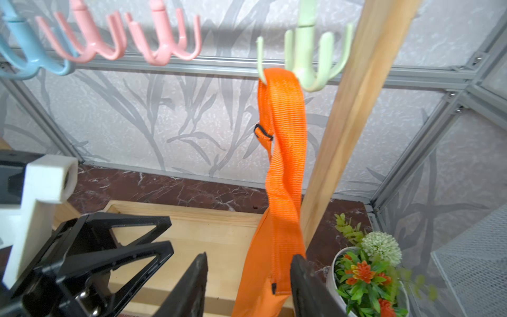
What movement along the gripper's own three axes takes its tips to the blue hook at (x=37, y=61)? Left by 8.2 inches; up by 3.6 inches; forward by 5.3 inches
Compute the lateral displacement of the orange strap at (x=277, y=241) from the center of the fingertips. Right by 0.9 inches
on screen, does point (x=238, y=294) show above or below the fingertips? Below
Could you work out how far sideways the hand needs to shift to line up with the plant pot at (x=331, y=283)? Right by 6.5 inches
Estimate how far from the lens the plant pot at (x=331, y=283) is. About 13.8 inches
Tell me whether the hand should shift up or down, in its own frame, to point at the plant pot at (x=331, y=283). Down
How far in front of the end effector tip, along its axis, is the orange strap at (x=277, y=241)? About 1.6 inches
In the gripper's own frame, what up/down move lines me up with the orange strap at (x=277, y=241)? Down by 1.4 inches
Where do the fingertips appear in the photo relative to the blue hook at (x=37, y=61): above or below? Below
